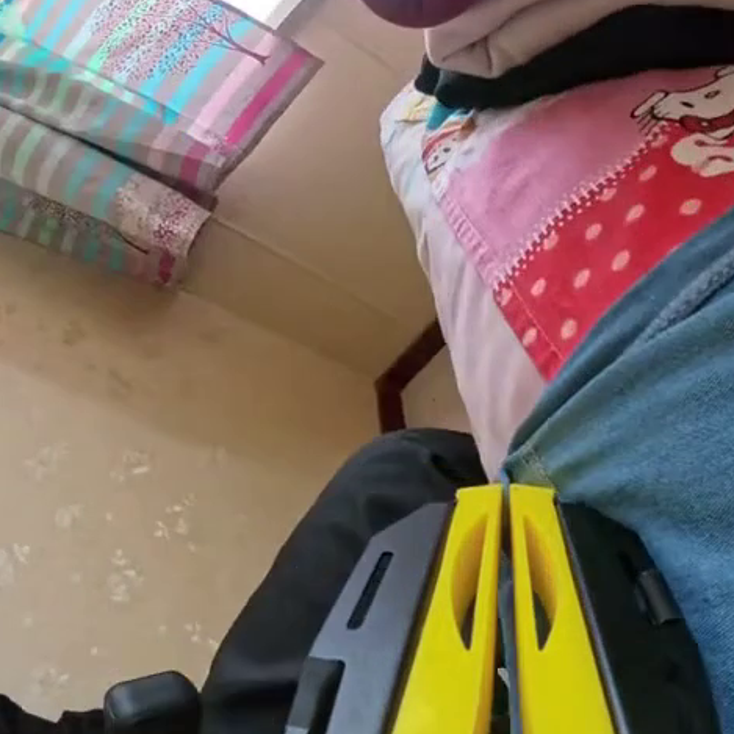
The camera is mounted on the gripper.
Operator: Depth to the patterned sheet seen at (686,210), please. Measure in centimeters.
Robot: 13.0 cm, roughly.
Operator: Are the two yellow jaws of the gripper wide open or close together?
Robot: They are close together, with only a narrow gap between them.
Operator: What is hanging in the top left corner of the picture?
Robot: It is a striped curtain with a tree design on it.
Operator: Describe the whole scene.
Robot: The camera has a tilted view of a room with pale flowered wallpaper and a colourful striped curtain by a window. On the right is a bed with a pink and red cartoon-print cover, with folded fabric on top and blue denim in front of it. A black and yellow gripper reaches in from the bottom, with dark fabric behind it.
